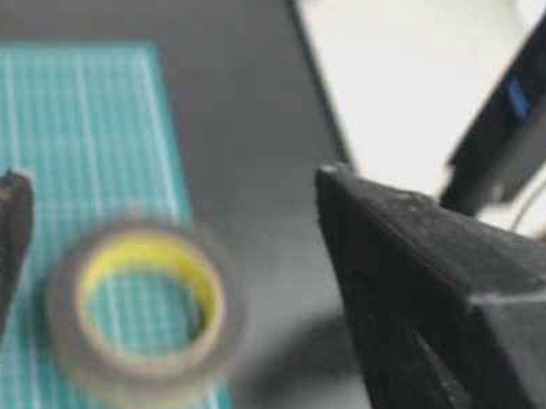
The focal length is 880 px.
The surface at (473,337) and the surface at (307,379) sit about 43.3 centimetres from each other.
From the viewpoint of this photo, the surface at (307,379) is 52.6 centimetres away.
Checking the surface at (509,347) against the surface at (302,209), the farther from the camera turns out to be the surface at (302,209).
Between the surface at (285,127) and the surface at (473,337), the one more in the foreground is the surface at (473,337).
The depth of the surface at (151,46) is 63.7 centimetres.
Looking through the camera, the surface at (372,109) is about 158.4 centimetres away.
